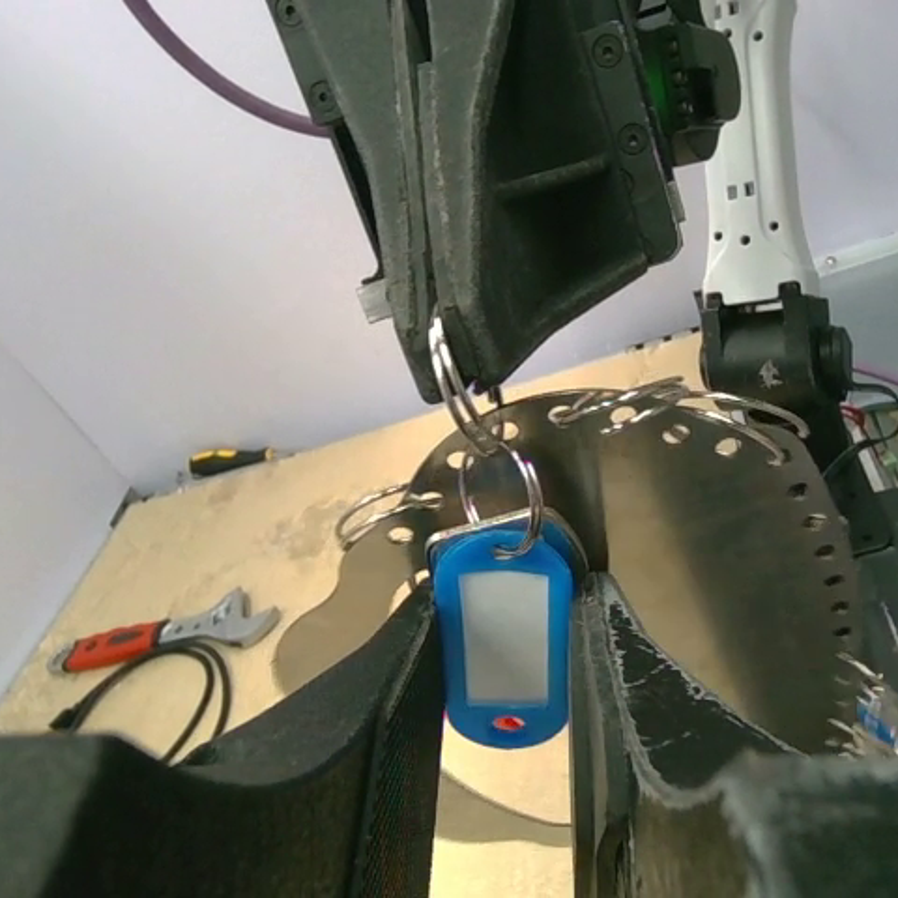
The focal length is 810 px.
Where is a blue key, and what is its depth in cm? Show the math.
Location: (502, 597)
Endpoints: (501, 517), (526, 744)
Size in the image = √((526 - 501)² + (744 - 517)²) = 228 px
True size ≈ 3.7 cm
Depth = focal length · true size / size in the image = 810 · 3.7 / 228 = 13.1 cm
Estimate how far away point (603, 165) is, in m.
0.164
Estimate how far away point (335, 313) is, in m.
0.847
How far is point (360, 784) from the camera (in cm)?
7.0
